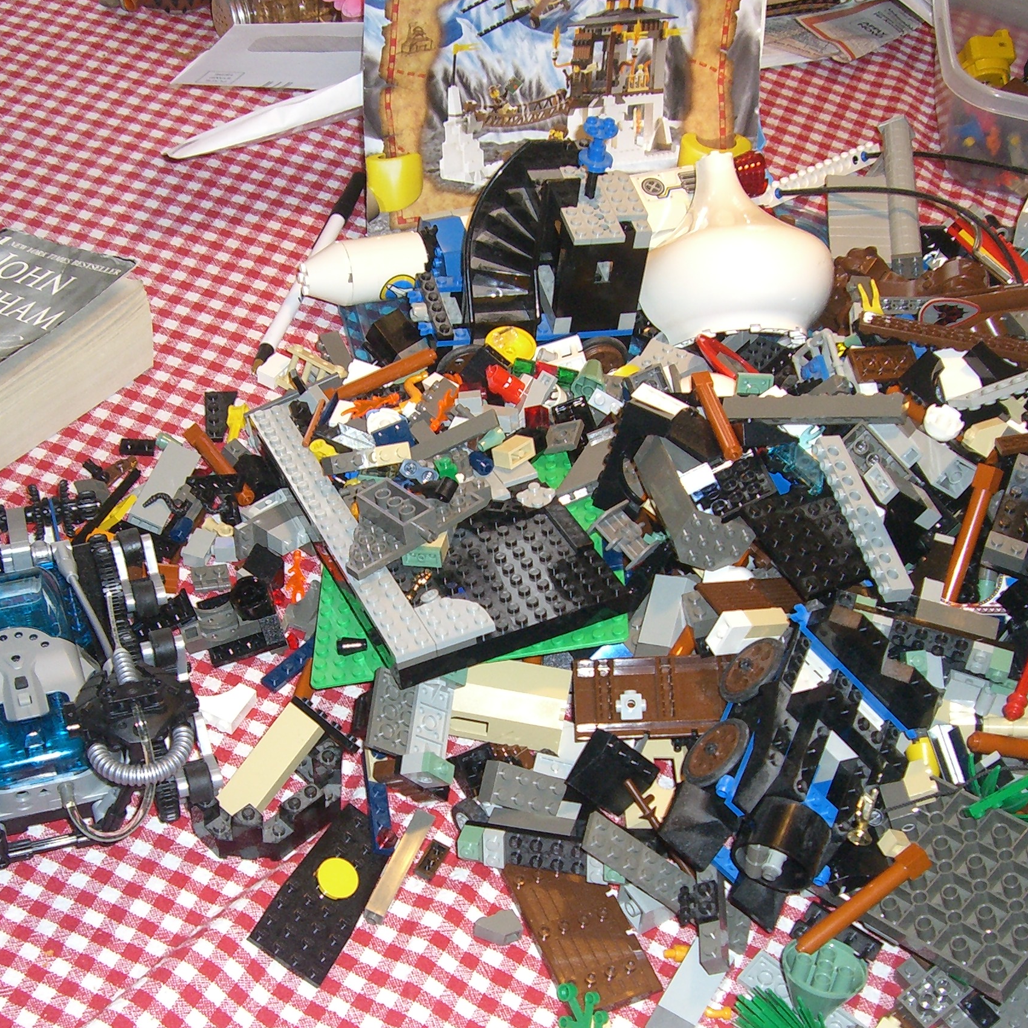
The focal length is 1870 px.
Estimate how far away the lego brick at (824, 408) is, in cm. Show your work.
Opposite edges: (722, 408), (904, 409)
True span ≈ 8.1 cm
Apparent span = √((904 − 722)² + (409 − 408)²) = 182 px
Depth = focal length × true span / apparent span = 1870 × 8.1 / 182 = 83.2 cm
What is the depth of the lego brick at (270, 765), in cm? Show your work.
Opposite edges: (307, 715), (230, 813)
True span ≈ 4.8 cm
Apparent span = √((307 − 230)² + (813 − 715)²) = 125 px
Depth = focal length × true span / apparent span = 1870 × 4.8 / 125 = 71.8 cm
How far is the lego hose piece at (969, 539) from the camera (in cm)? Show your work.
Opposite edges: (991, 463), (949, 602)
True span ≈ 5.9 cm
Apparent span = √((991 − 949)² + (602 − 463)²) = 145 px
Depth = focal length × true span / apparent span = 1870 × 5.9 / 145 = 76.1 cm
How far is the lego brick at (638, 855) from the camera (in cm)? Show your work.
Opposite edges: (589, 815), (692, 884)
True span ≈ 4.7 cm
Apparent span = √((692 − 589)² + (884 − 815)²) = 124 px
Depth = focal length × true span / apparent span = 1870 × 4.7 / 124 = 70.9 cm
